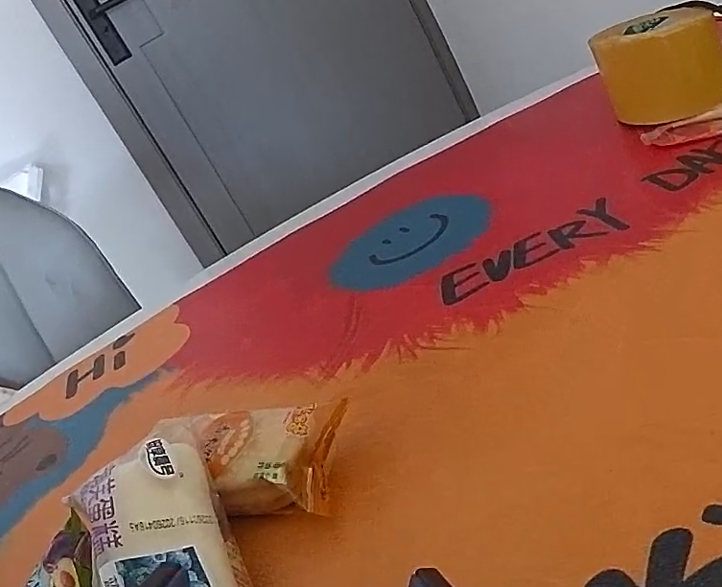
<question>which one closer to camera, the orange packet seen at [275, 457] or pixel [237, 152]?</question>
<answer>the orange packet seen at [275, 457]</answer>
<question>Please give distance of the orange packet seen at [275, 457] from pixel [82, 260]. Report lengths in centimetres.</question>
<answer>71.9 cm</answer>
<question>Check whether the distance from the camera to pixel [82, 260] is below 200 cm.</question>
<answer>yes</answer>
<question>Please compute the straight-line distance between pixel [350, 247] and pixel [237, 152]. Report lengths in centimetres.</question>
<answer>150.2 cm</answer>
